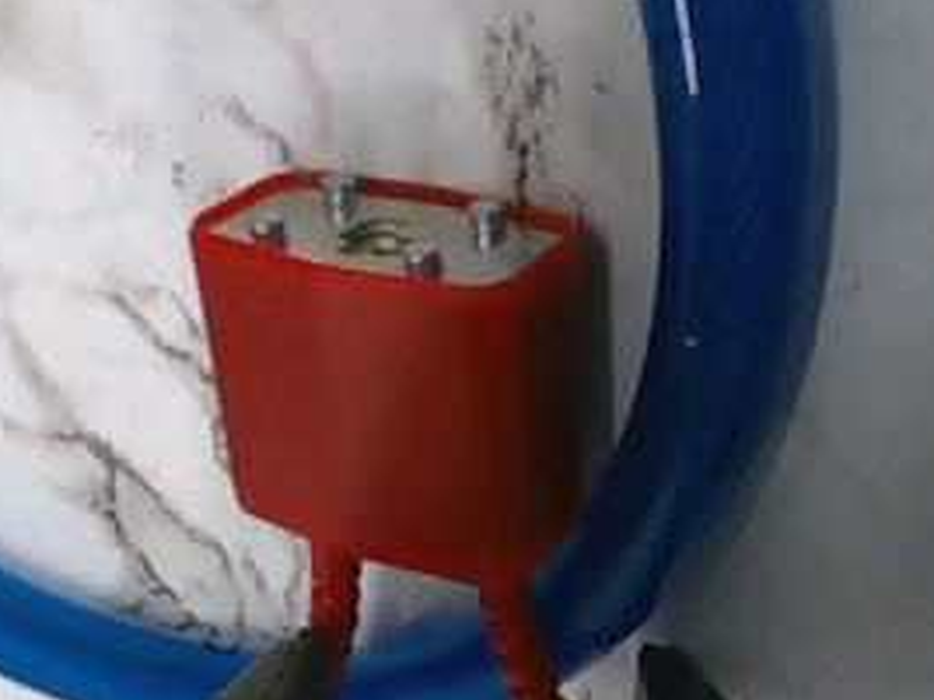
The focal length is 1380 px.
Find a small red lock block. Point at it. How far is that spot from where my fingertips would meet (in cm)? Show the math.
Where the fingertips would meet: pixel (486, 676), depth ≈ 14.9 cm
Small red lock block: pixel (390, 320), depth ≈ 11.3 cm
Ahead = object depth − fingertip depth = 11.3 − 14.9 = -3.6 cm
Right of the fingertips ≈ -0.6 cm
Down from the fingertips ≈ -3.4 cm
Straight-line distance = √(ahead² + right² + down²) = √((-3.6)² + (-0.6)² + (-3.4)²) = 5.0 cm
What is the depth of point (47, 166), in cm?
14.6
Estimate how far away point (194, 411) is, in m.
0.159
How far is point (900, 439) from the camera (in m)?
0.123
